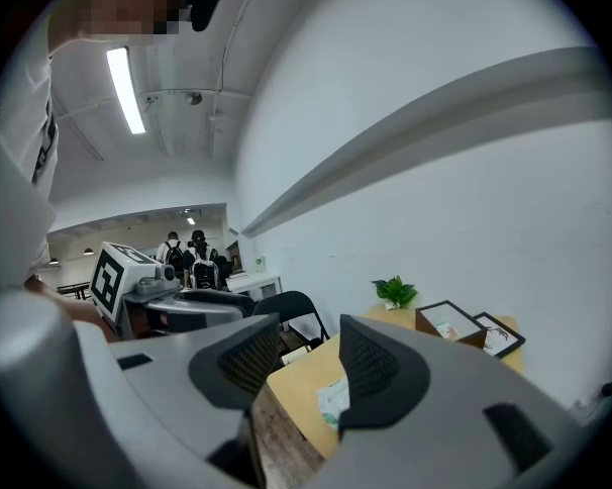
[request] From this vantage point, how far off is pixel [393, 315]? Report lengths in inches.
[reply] It's roughly 23.1 in from the lens.
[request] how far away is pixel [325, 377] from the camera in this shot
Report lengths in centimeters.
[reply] Somewhere near 36.3 cm.
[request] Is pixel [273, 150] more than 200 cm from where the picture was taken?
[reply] No
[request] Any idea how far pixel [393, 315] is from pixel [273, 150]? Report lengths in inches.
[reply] Just about 56.5 in.
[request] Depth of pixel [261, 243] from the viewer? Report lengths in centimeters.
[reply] The camera is 233.1 cm from pixel [261, 243].
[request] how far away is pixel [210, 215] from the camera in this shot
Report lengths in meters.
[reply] Depth: 4.281 m.
